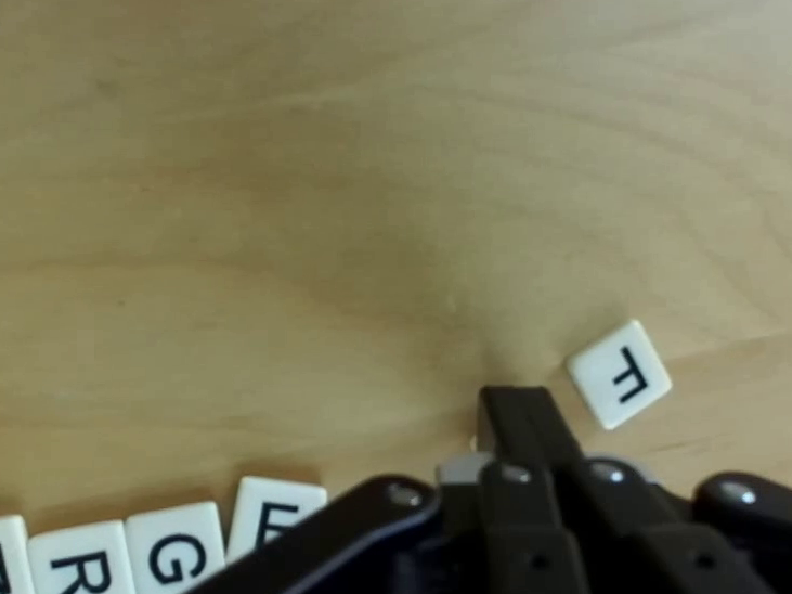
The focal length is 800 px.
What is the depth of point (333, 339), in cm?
16.8
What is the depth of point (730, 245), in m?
0.183
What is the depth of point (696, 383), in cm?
18.5
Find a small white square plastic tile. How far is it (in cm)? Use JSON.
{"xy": [80, 558], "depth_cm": 15.9}
